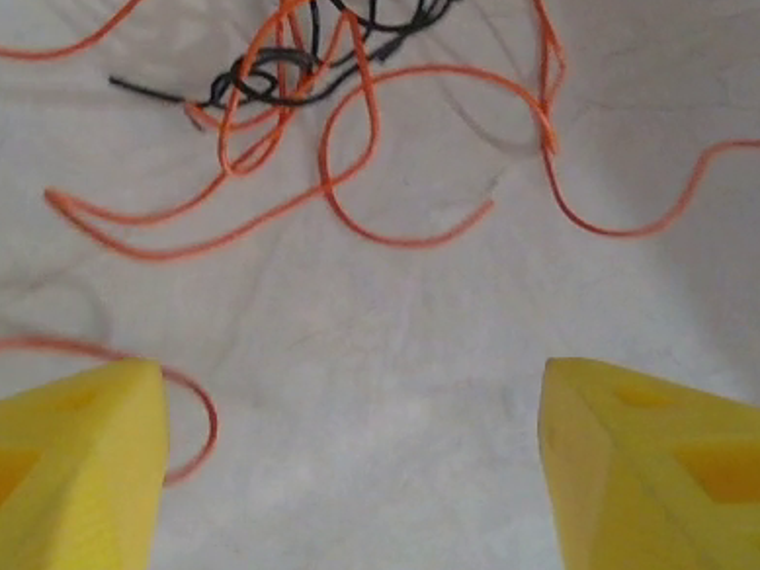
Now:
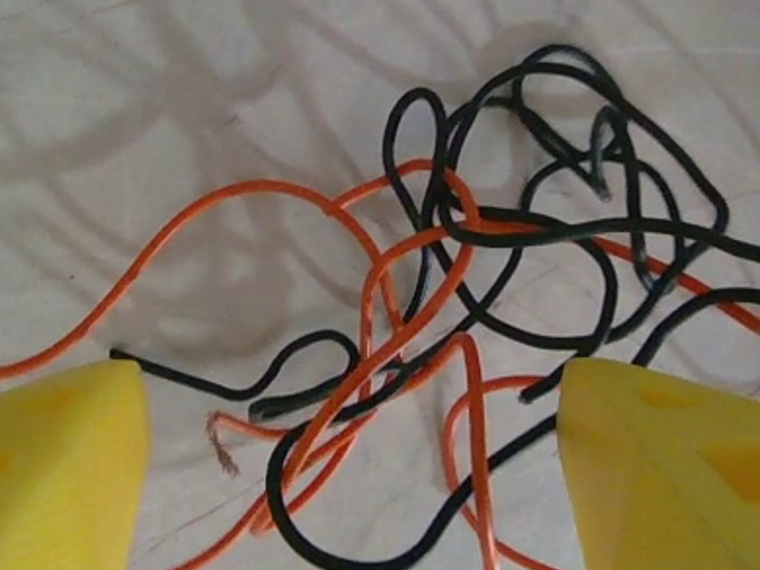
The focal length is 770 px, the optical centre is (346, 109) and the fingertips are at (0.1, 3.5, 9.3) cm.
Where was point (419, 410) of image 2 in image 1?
[304, 144]
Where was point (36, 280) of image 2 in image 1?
[53, 19]
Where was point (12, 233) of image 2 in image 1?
out of view
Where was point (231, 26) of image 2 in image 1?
out of view
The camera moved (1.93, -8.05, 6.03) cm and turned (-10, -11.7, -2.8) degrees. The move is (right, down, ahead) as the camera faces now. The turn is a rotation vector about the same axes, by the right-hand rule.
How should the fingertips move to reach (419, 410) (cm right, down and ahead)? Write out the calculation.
Match in image 1: (304, 144)
Lens distortion: small
Corrected for the turn = (304, 144) rotated by (10, 11.7, 2.8) degrees = (464, 10)
Parallax in y = 10 - 410 = -400 px
Pixels from centre = 10 - 109 = -99 px
Depth = (focal length * move down - pixels from centre * move ahead) / parallax = (770 * (-8.05) - (-99) * 6.03) / (-400) = (-6198.5 - (-596.97)) / (-400) = -5601.53 / (-400) = 14.0 cm
Right of the camera = (x - centre x) * depth / focal length = (419 - 346) * 14.0 / 770 = 1.3 cm
Down from the camera = (y - centre y) * depth / focal length = (410 - 109) * 14.0 / 770 = 5.5 cm
From the fingertips = (right, down, depth) - fingertips = (1.3, 5.5, 14.0) - (0.1, 3.5, 9.3) = (1.2, 2.0, 4.7) cm
Between the fingers? no
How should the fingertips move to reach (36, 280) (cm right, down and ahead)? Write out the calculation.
Match in image 1: (53, 19)
Lens distortion: small
Corrected for the turn = (53, 19) rotated by (10, 11.7, 2.8) degrees = (223, -123)
Parallax in y = -123 - 280 = -403 px
Pixels from centre = -123 - 109 = -232 px
Depth = (focal length * move down - pixels from centre * move ahead) / parallax = (770 * (-8.05) - (-232) * 6.03) / (-403) = (-6198.5 - (-1398.96)) / (-403) = -4799.54 / (-403) = 11.9 cm
Right of the camera = (x - centre x) * depth / focal length = (36 - 346) * 11.9 / 770 = -4.8 cm
Down from the camera = (y - centre y) * depth / focal length = (280 - 109) * 11.9 / 770 = 2.6 cm
From the fingertips = (right, down, depth) - fingertips = (-4.8, 2.6, 11.9) - (0.1, 3.5, 9.3) = (-4.9, -0.9, 2.6) cm
Between the fingers? no
